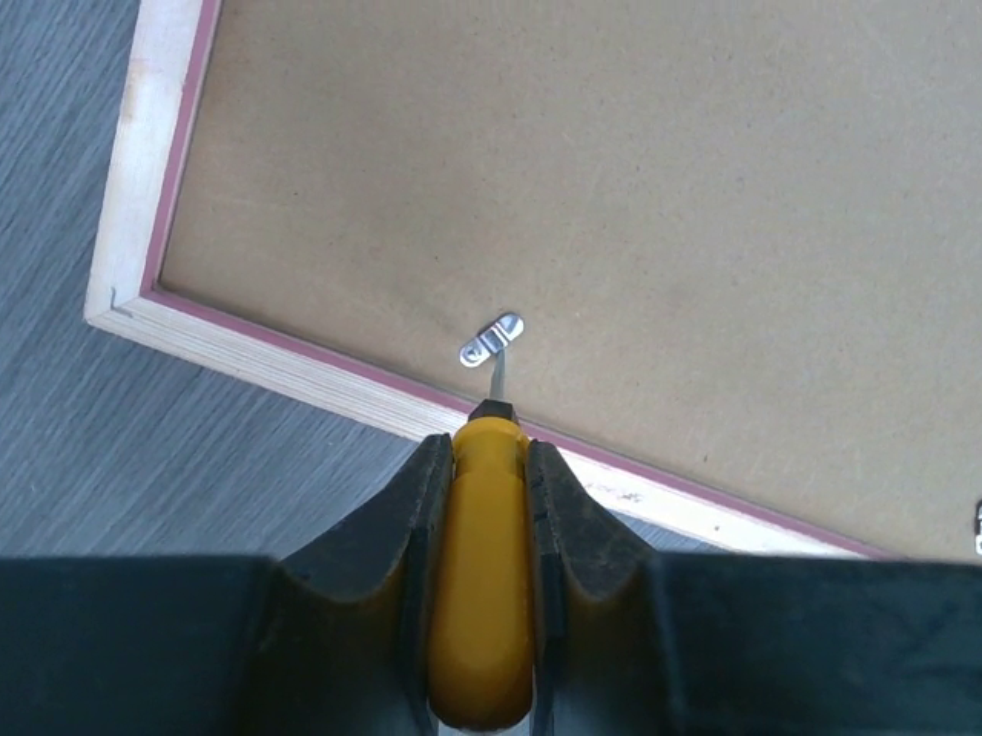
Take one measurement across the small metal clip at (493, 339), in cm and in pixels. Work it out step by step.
Actual size ≈ 2.5 cm
Opposite edges: (461, 363), (520, 319)
Size in pixels = √((520 - 461)² + (363 - 319)²) = 74 px
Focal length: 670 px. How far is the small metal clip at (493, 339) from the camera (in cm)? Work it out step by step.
Distance from the camera = focal length · actual size / size in pixels = 670 · 2.5 / 74 = 22.6 cm
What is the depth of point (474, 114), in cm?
19.0
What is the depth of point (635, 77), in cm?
18.6
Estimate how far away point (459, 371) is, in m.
0.222
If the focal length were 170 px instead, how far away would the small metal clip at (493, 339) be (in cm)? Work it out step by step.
Distance from the camera = focal length · actual size / size in pixels = 170 · 2.5 / 74 = 5.7 cm
